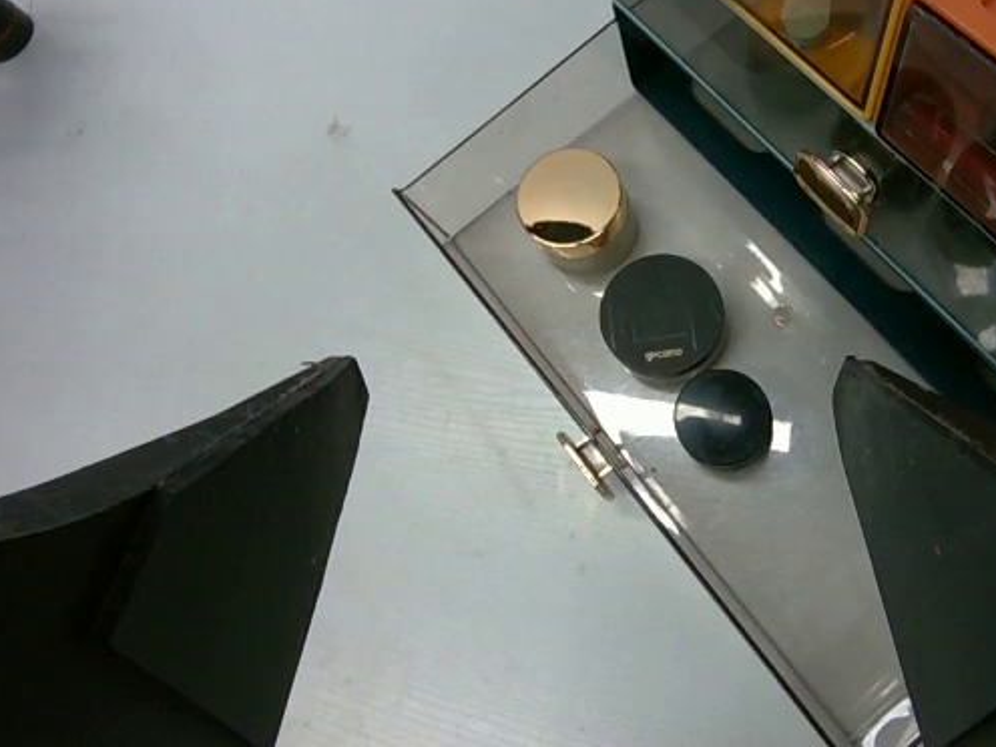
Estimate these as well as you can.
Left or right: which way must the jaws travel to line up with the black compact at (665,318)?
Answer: right
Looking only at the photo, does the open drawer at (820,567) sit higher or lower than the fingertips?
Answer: lower
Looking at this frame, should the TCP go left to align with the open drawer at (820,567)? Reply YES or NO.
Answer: NO
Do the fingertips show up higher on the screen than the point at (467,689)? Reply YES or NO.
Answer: YES
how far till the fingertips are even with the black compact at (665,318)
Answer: 15.3cm
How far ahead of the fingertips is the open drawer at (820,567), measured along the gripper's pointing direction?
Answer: 5.2cm
